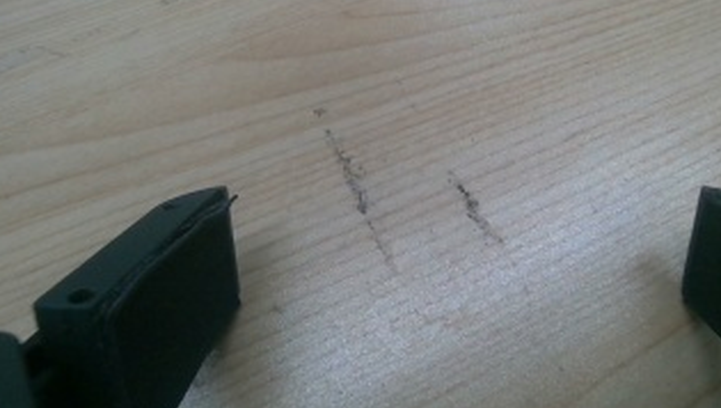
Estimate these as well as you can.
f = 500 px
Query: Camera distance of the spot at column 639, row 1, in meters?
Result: Approximately 0.125 meters.
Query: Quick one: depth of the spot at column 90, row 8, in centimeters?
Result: The camera is 14.1 centimeters from the spot at column 90, row 8.
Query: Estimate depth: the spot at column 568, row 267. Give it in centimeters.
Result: Maybe 9.8 centimeters.
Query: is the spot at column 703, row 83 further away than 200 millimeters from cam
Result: No.
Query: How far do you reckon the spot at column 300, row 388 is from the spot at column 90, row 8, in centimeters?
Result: Just about 11.8 centimeters.
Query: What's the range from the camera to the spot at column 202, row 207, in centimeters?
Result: Around 8.0 centimeters.
